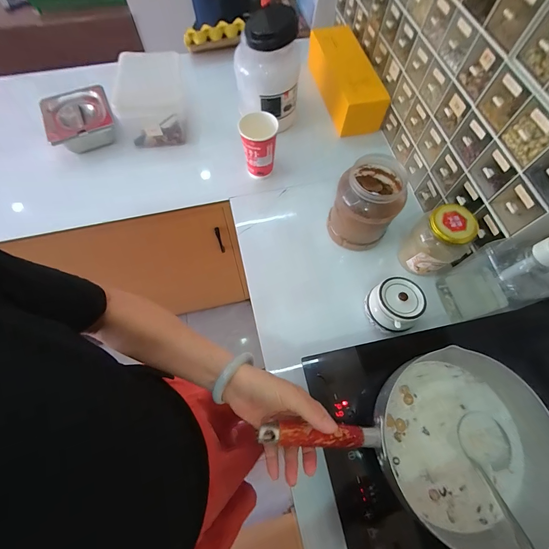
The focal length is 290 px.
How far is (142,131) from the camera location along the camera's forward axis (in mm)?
756

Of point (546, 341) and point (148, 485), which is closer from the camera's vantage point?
point (148, 485)

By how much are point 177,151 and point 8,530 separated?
0.807 metres

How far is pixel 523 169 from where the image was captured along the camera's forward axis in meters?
0.450

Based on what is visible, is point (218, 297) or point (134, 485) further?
point (218, 297)

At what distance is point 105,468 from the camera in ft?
1.455

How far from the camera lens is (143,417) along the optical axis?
0.484 meters

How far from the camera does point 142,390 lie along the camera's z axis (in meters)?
0.490

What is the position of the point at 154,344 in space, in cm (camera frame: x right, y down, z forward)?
(-15.1, 8.8, 36.1)

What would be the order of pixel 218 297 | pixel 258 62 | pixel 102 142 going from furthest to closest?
pixel 218 297
pixel 102 142
pixel 258 62

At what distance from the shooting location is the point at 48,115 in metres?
0.718

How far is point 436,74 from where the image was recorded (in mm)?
587

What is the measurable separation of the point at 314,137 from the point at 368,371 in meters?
0.652

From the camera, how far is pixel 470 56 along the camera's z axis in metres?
0.509

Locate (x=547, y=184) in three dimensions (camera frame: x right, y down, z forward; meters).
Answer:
(0.395, -0.130, 0.415)

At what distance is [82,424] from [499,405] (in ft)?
2.086

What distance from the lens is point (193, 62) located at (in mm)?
939

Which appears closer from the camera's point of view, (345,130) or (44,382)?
(44,382)

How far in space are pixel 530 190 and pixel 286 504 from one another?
1.301 meters

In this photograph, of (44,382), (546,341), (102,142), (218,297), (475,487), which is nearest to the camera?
(475,487)

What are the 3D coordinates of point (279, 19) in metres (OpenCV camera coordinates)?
(0.011, -0.560, 0.632)

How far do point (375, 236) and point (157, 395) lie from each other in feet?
1.728

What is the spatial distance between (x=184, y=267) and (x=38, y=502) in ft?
2.094
